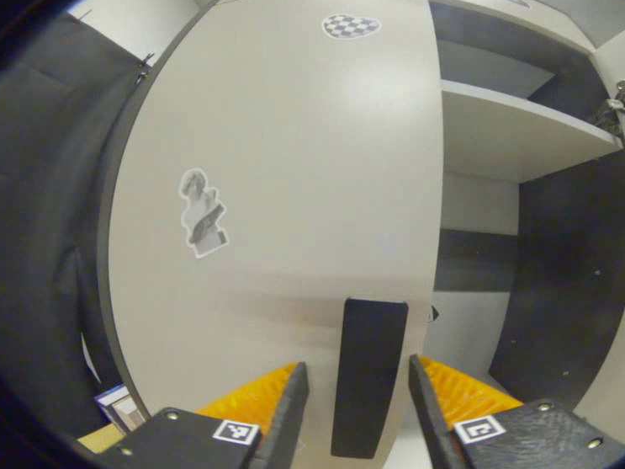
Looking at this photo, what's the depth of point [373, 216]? ~15.9 cm.
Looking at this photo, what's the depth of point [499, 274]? ~42.7 cm.
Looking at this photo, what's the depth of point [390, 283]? ~15.6 cm.
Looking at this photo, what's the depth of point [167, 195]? ~18.4 cm.
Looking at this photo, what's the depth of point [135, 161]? ~19.3 cm.
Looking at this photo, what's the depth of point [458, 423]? ~6.7 cm.
